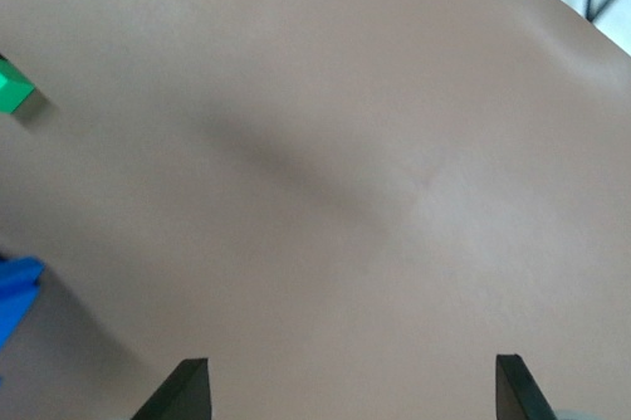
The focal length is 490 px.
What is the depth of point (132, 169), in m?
0.462
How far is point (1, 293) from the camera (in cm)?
40.0
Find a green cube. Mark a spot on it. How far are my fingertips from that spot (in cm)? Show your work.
Where the fingertips would meet: at (353, 364), depth ≈ 16.4 cm
Green cube: at (3, 87), depth ≈ 42.5 cm
Ahead = object depth - fingertip depth = 42.5 - 16.4 = 26.1 cm
Right of the fingertips ≈ -32.7 cm
Down from the fingertips ≈ -14.8 cm
Total distance = √(ahead² + right² + down²) = √(26.1² + (-32.7)² + (-14.8)²) = 44.4 cm
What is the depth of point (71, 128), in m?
0.461
